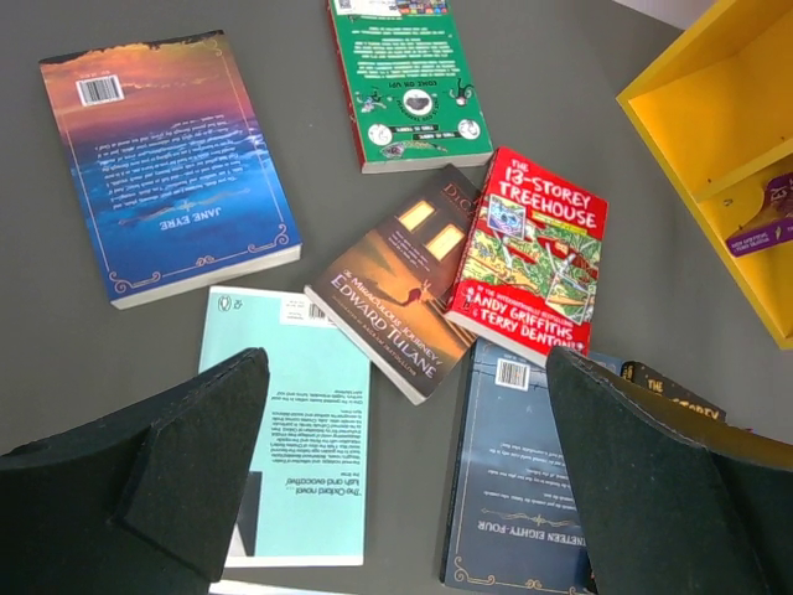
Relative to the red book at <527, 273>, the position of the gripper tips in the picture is lower.
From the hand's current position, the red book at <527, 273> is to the right.
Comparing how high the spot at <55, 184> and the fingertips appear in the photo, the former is higher.
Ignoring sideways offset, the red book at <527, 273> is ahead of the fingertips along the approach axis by 8.5 in.
